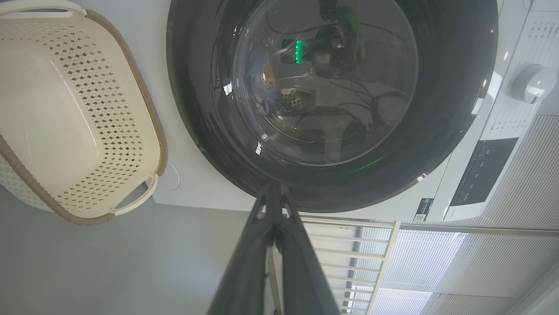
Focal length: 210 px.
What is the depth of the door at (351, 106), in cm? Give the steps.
True size ≈ 45.7 cm
Edges: (176, 106), (473, 106)
Size in pixels = 473 - 176 = 297 px
Depth = focal length * true size / size in pixels = 210 * 45.7 / 297 = 32.3 cm
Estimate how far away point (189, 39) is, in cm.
31.2
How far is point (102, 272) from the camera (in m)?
0.439
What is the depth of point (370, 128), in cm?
36.7
